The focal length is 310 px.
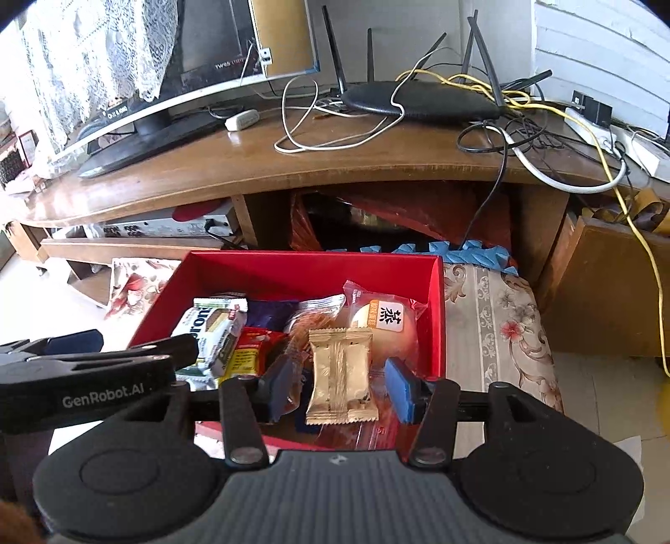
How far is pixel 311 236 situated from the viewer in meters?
0.416

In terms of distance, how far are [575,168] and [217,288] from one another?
0.463 meters

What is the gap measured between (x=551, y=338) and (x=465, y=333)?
0.646 ft

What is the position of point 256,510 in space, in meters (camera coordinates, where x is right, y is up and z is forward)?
(-0.013, -0.036, 0.041)

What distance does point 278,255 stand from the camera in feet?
1.029

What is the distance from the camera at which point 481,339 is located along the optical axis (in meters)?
0.286

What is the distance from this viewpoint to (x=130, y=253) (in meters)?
0.424

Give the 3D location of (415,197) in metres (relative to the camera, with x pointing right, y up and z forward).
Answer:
(0.103, 0.124, 0.395)

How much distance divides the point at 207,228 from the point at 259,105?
35.0cm

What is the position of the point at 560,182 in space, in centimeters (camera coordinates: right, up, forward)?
(23.8, 11.6, 25.7)

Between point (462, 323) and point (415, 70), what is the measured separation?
1.352 feet

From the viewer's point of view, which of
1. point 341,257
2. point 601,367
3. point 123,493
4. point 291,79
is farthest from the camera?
point 291,79

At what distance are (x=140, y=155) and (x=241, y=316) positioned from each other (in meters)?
0.465

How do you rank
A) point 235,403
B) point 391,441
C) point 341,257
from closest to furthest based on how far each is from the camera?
point 235,403 < point 391,441 < point 341,257

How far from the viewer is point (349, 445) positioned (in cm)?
20.1

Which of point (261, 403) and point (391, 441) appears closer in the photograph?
point (261, 403)

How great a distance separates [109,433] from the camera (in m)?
0.051

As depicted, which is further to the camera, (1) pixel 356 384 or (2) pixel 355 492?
(1) pixel 356 384

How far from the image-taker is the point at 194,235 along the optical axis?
1.353 ft

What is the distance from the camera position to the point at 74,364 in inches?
3.39

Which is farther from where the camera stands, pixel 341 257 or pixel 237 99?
pixel 237 99

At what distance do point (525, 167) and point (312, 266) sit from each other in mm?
249

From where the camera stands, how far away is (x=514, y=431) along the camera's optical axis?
5.8 cm
